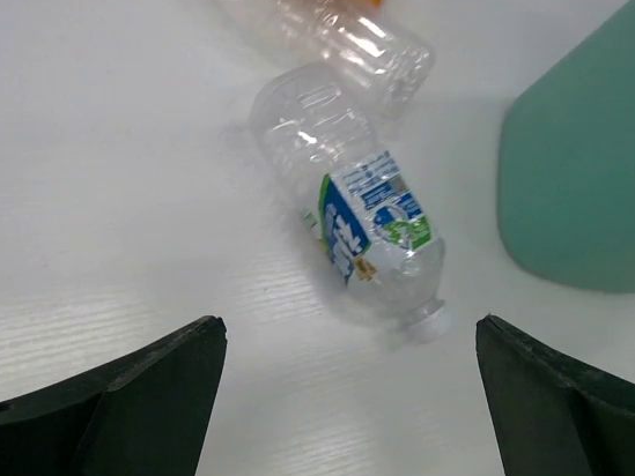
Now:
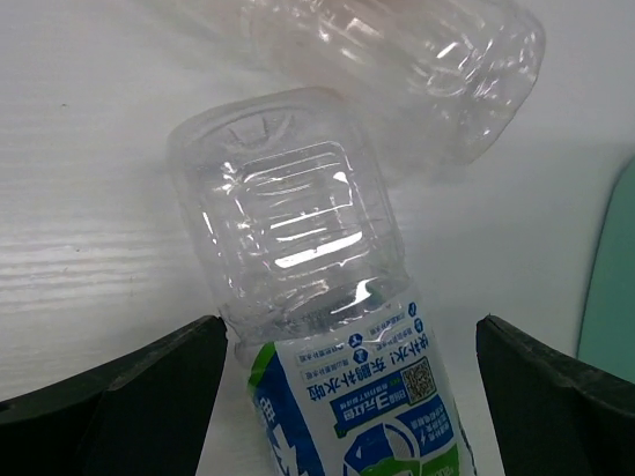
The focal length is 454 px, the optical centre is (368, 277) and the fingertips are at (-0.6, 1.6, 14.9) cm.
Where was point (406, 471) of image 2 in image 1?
[404, 227]
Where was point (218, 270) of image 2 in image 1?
[286, 169]
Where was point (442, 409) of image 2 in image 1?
[413, 199]
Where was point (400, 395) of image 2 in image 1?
[391, 191]
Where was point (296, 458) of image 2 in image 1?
[350, 229]
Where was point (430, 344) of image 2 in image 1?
[400, 169]
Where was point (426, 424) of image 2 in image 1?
[407, 204]
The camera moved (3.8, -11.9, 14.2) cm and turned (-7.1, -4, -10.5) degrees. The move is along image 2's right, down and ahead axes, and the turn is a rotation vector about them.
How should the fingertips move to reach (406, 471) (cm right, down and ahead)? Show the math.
Match in image 1: (404, 227)
Lens distortion: small
Without the rotation = (404, 227) rotated by (7.1, 4, 10.5) degrees = (451, 179)
Parallax in y = 179 - 471 = -292 px
Pixels from centre = 179 - 277 = -98 px
Depth = (focal length × move down - pixels from centre × move ahead) / parallax = (454 × (-11.9) - (-98) × 14.2) / (-292) = (-5402.6 - (-1391.6)) / (-292) = -4011 / (-292) = 13.7 cm
Right of the camera = (x - centre x) × depth / focal length = (406 - 368) × 13.7 / 454 = 1.1 cm
Down from the camera = (y - centre y) × depth / focal length = (471 - 277) × 13.7 / 454 = 5.9 cm
From the fingertips = (right, down, depth) - fingertips = (1.1, 5.9, 13.7) - (-0.6, 1.6, 14.9) = (1.7, 4.3, -1.2) cm
Is that point where the fingertips would close? maybe
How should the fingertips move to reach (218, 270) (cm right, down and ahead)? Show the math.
Match in image 1: (286, 169)
Lens distortion: small
Without the rotation = (286, 169) rotated by (7.1, 4, 10.5) degrees = (342, 98)
Parallax in y = 98 - 270 = -172 px
Pixels from centre = 98 - 277 = -179 px
Depth = (focal length × move down - pixels from centre × move ahead) / parallax = (454 × (-11.9) - (-179) × 14.2) / (-172) = (-5402.6 - (-2541.8)) / (-172) = -2860.8 / (-172) = 16.6 cm
Right of the camera = (x - centre x) × depth / focal length = (218 - 368) × 16.6 / 454 = -5.5 cm
Down from the camera = (y - centre y) × depth / focal length = (270 - 277) × 16.6 / 454 = -0.3 cm
From the fingertips = (right, down, depth) - fingertips = (-5.5, -0.3, 16.6) - (-0.6, 1.6, 14.9) = (-4.9, -1.9, 1.7) cm
Is that point where the fingertips would close? no
